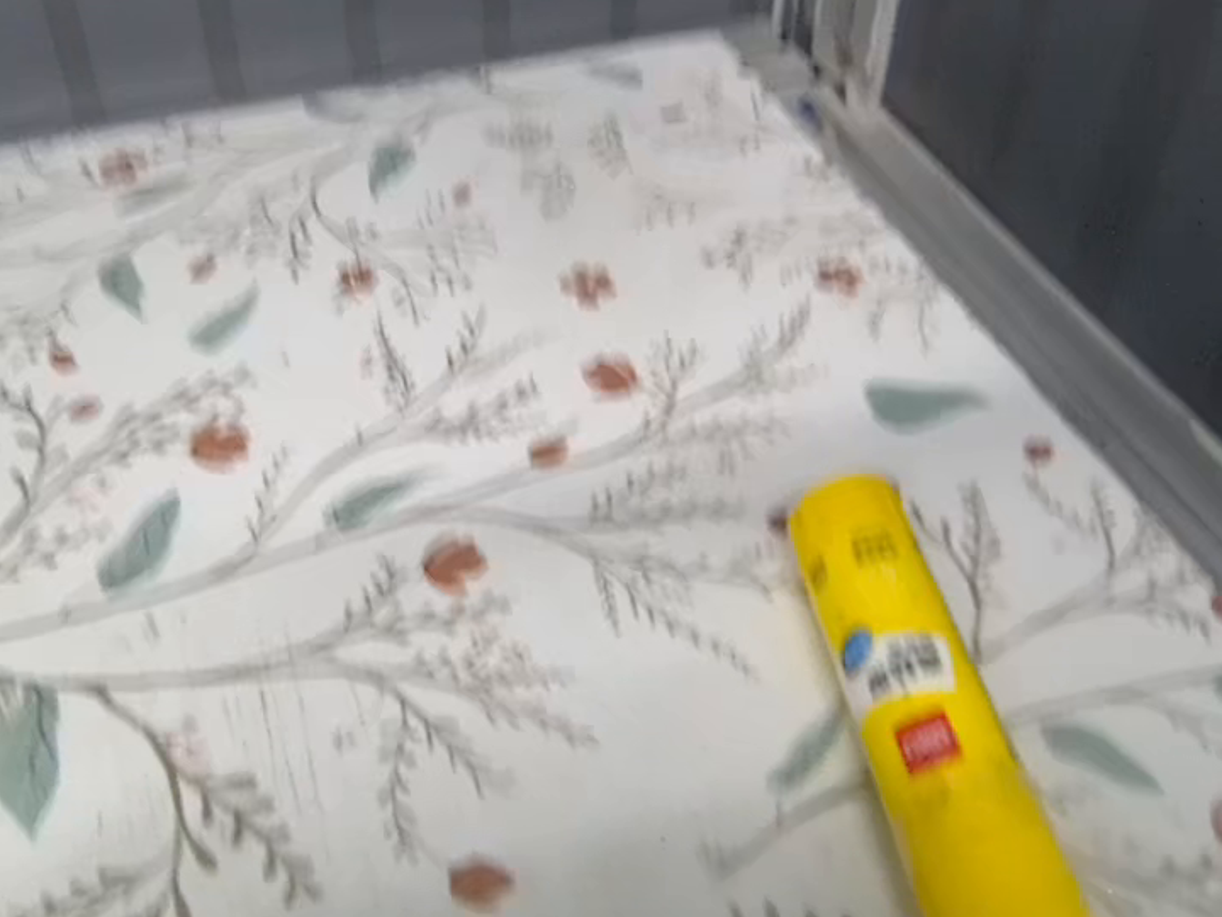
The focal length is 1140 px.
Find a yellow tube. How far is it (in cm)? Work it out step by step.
Position in the image: (1007, 916)
Opposite edges: (871, 767), (994, 710)
Size in the image = sqrt((994 - 871)**2 + (767 - 710)**2) = 136 px
True size ~ 2.4 cm
Depth = focal length * true size / size in the image = 1140 * 2.4 / 136 = 20.1 cm
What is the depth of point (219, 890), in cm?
21.4
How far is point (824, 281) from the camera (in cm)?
33.8
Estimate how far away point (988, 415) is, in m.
0.295
